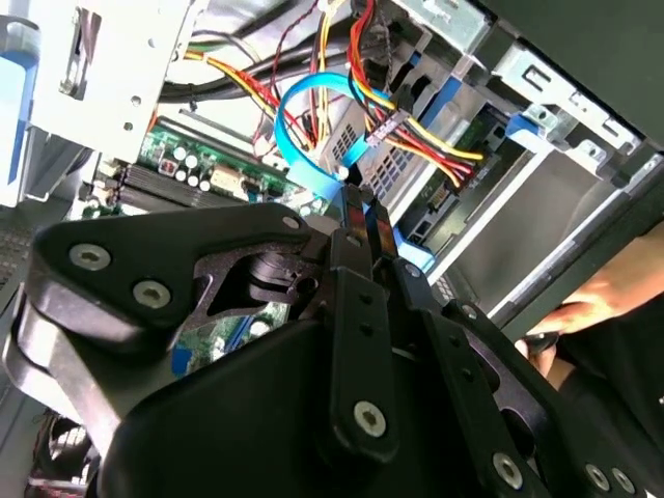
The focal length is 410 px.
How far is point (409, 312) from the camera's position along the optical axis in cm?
10.7

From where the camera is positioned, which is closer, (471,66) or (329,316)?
(329,316)

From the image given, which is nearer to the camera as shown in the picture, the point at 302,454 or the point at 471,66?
the point at 302,454

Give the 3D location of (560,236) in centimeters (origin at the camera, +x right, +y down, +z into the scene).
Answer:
(12.7, -0.6, 22.5)

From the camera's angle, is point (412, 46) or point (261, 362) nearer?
point (261, 362)

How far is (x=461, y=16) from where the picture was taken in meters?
0.130

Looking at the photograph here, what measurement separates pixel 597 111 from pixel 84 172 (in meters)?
0.320

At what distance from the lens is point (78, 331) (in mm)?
68

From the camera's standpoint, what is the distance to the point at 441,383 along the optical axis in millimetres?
82

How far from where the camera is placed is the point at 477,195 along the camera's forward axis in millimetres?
194

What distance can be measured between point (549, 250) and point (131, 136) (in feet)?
0.649

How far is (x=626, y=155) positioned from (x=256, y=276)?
0.170 metres

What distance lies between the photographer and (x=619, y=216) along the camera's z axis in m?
0.191

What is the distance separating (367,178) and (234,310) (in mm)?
155

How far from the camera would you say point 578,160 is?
0.197m

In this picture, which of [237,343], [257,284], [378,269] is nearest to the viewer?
[257,284]

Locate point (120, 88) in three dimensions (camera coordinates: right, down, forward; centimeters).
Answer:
(-6.9, -5.2, 13.3)

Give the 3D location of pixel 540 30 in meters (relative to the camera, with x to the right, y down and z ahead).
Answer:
(0.069, -0.071, 0.133)

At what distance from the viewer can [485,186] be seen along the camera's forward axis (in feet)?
0.626

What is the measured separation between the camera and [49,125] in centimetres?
13.6

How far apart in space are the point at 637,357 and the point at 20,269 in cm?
83.3

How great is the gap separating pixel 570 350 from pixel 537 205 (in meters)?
0.679

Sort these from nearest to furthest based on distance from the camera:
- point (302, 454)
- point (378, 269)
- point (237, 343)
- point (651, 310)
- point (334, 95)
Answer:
point (302, 454), point (378, 269), point (334, 95), point (237, 343), point (651, 310)
